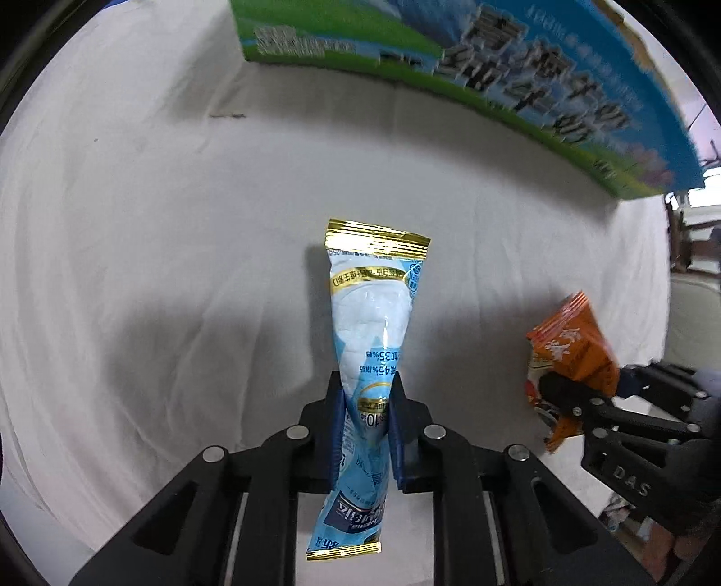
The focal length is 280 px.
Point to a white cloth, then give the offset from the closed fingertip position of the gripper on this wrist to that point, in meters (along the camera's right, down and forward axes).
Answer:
(157, 271), offset (-0.077, -0.047, -0.046)

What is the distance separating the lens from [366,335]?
3.79 inches

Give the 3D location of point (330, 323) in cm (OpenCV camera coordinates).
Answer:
(-1.1, 0.7, 10.0)

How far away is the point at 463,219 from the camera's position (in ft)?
0.358

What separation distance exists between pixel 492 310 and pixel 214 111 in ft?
0.495

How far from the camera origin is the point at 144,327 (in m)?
0.083

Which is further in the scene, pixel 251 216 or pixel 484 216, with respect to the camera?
pixel 484 216

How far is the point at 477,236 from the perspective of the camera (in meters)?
0.111

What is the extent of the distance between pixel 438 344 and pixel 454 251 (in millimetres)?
39

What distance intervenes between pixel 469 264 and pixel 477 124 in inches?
3.03

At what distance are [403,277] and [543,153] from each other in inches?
5.04

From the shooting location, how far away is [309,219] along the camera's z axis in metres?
0.095

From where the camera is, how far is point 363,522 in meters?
0.091

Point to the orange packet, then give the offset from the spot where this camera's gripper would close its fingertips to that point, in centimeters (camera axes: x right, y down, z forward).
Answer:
(572,347), offset (10.1, -1.4, -2.8)

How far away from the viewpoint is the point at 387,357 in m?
0.096

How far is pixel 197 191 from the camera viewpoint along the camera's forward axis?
0.086m

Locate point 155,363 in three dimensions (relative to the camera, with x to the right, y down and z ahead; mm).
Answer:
(-80, 23, 84)

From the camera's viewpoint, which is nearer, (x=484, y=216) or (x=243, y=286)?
(x=243, y=286)
